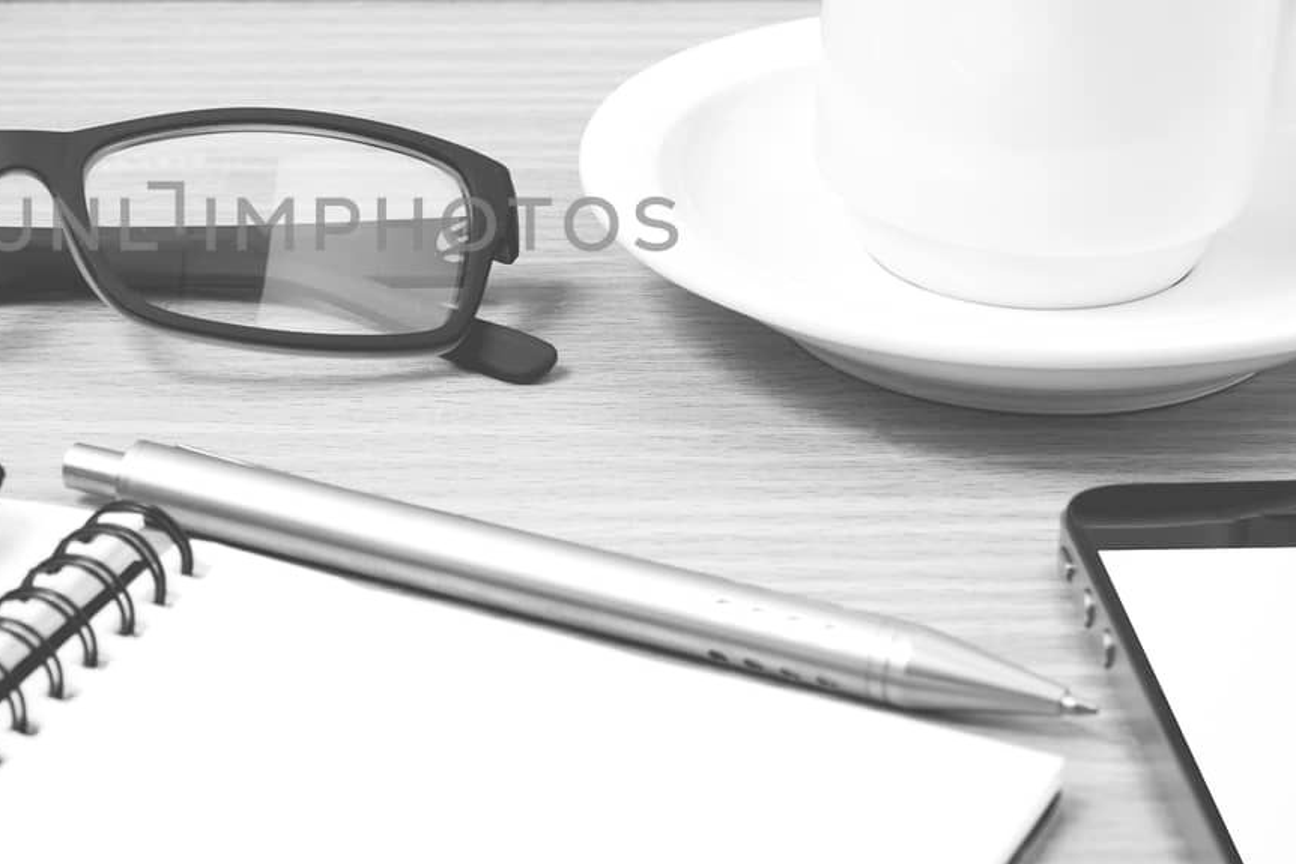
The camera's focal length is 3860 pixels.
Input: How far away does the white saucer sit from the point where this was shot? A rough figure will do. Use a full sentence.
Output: The white saucer is at a depth of 514 mm.
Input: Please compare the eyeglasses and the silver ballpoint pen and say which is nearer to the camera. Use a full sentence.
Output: In the depth comparison of the eyeglasses and the silver ballpoint pen, the closer one is the silver ballpoint pen.
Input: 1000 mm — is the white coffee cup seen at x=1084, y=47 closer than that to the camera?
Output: yes
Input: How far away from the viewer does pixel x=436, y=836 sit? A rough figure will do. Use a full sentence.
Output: Pixel x=436, y=836 lies at roughly 447 mm from the camera.
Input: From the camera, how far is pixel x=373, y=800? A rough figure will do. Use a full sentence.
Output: The distance from the camera to pixel x=373, y=800 is 452 mm.
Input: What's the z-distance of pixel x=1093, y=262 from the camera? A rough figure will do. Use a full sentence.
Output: The z-distance from the camera to pixel x=1093, y=262 is 525 mm.
